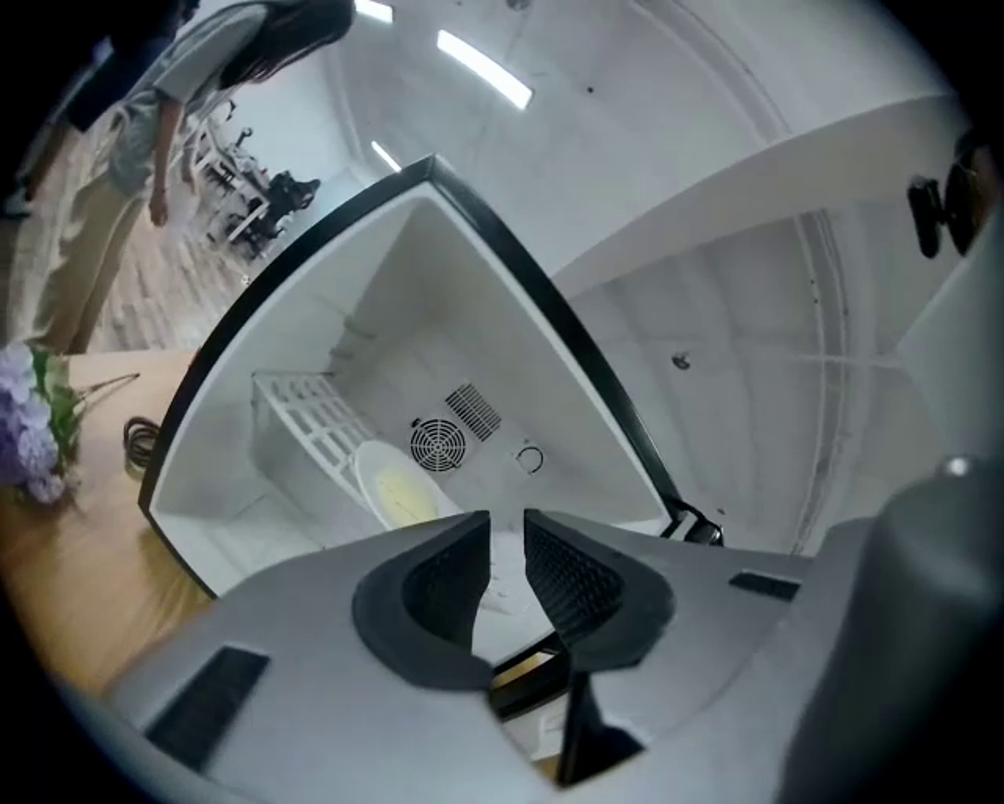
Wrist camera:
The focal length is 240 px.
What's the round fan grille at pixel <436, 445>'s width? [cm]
8.4 cm
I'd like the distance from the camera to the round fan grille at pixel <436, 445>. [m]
0.335 m
